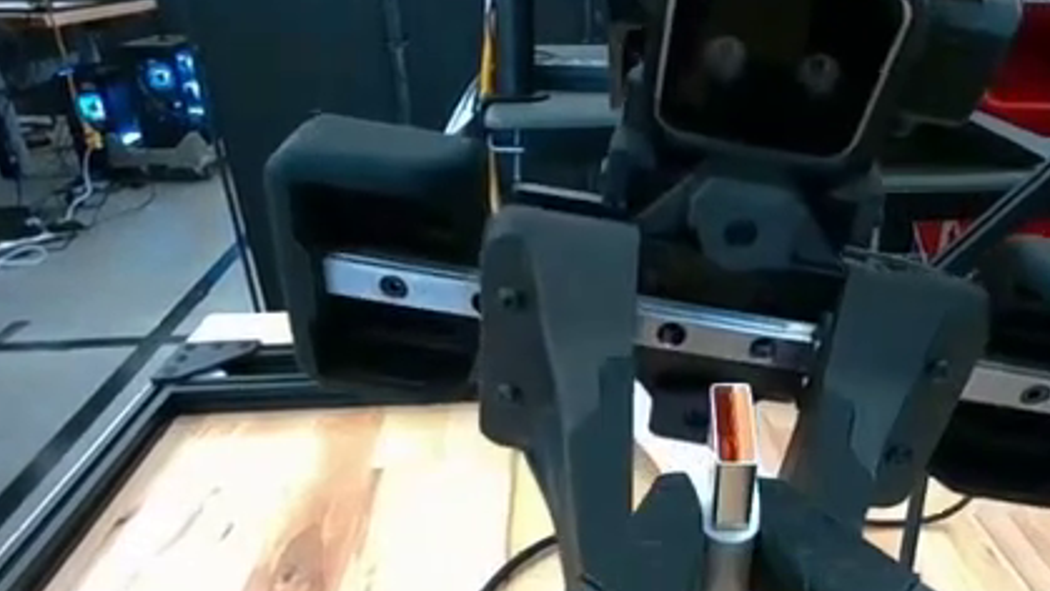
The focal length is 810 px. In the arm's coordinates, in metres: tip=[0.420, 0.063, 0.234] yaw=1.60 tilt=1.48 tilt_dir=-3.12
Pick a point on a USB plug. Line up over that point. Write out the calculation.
USB plug: at (730, 449)
Where the gripper would land: (723, 512)
Error right in the picture ≈ 0.000 m
Error up in the picture ≈ -0.005 m, after correcting for the viewing angle (in raw pixels, the point is above the landing spot)
Picture right, in the arm's axes = (cos(yaw), sin(yaw)) = (cos(1.60), sin(1.60)) = (-0.029, 1.000)
Picture up, in the arm's axes = (-sin(yaw), cos(yaw)) = (-1.000, -0.029)
Move = error right · picture right + error up · picture up = 0.000 · (-0.029, 1.000) + (-0.005) · (-1.000, -0.029) = (0.005, 0.000) m
Target = tip + move = (0.420, 0.063) + (0.005, 0.000) = (0.425, 0.063) m
Length of the move = √(0.005² + 0.000²) = 0.005 m
Lined up before moving (within 0.02 m)? 0.005 < 0.02, so yes
